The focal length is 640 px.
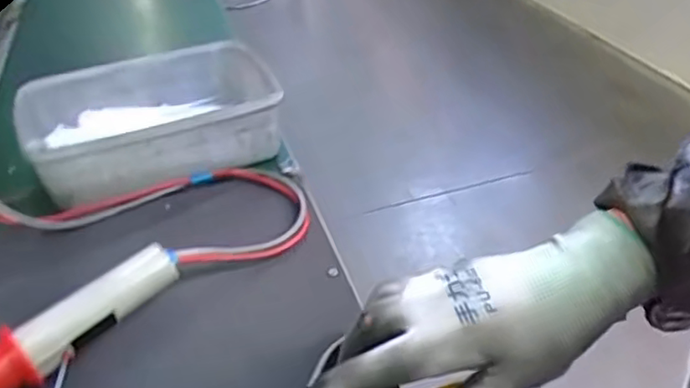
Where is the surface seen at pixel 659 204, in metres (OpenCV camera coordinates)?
(0.167, 0.005, 0.341)

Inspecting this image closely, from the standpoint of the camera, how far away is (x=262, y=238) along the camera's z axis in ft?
1.859

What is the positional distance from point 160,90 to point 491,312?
460 millimetres

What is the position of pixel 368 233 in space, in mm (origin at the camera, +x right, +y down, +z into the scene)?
(62, 102, 1656)

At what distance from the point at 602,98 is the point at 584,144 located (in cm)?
14.0

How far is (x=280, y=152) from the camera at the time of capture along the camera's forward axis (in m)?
0.606

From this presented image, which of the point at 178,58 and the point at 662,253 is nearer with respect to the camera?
the point at 662,253

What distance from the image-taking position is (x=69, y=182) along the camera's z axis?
524 mm

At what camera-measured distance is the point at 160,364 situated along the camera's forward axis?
0.426 meters

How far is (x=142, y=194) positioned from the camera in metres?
0.549

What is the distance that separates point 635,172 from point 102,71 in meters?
0.489

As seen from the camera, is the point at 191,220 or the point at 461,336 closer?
the point at 461,336

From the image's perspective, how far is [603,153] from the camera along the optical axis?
1.879 metres

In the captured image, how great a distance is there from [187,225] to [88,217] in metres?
0.081

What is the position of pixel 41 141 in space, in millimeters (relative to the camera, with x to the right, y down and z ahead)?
(-295, -51, 624)

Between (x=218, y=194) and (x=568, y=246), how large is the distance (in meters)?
0.316

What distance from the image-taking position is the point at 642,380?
60.4 cm

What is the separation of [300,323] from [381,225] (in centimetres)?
121.4

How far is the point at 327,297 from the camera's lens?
1.549ft

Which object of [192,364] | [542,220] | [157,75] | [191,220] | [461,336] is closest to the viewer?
[461,336]

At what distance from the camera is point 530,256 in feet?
1.226

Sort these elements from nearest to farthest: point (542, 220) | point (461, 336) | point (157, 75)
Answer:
point (461, 336) → point (157, 75) → point (542, 220)

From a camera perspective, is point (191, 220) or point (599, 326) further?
point (191, 220)
